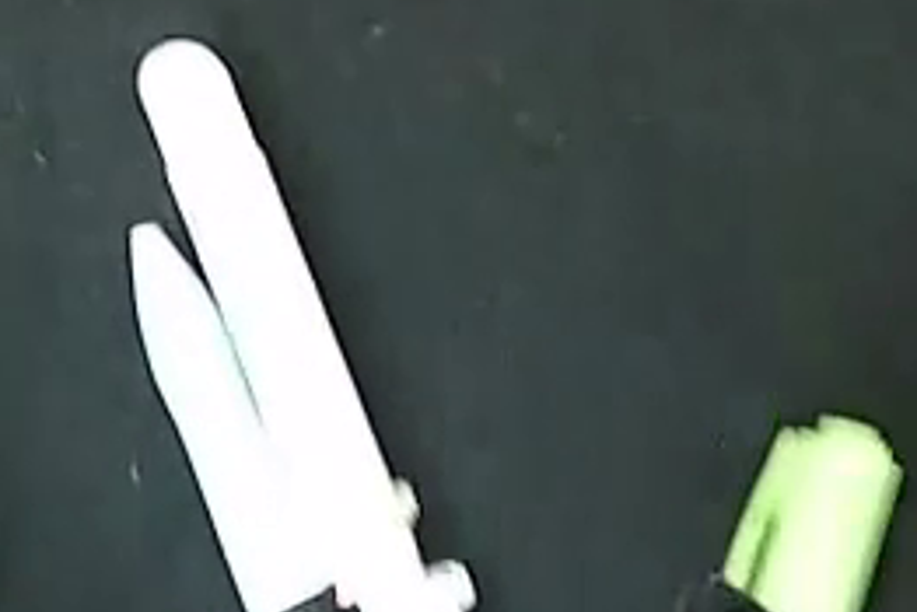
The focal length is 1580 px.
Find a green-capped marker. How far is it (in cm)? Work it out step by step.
Pixel: (813, 526)
Edges: (742, 509), (880, 549)
Span in the image = sqrt((880 - 742)^2 + (549 - 509)^2) = 144 px
True span ≈ 1.8 cm
Distance from the camera = focal length * true span / span in the image = 1580 * 1.8 / 144 = 19.8 cm
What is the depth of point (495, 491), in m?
0.21
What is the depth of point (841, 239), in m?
0.21
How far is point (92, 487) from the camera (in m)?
0.21
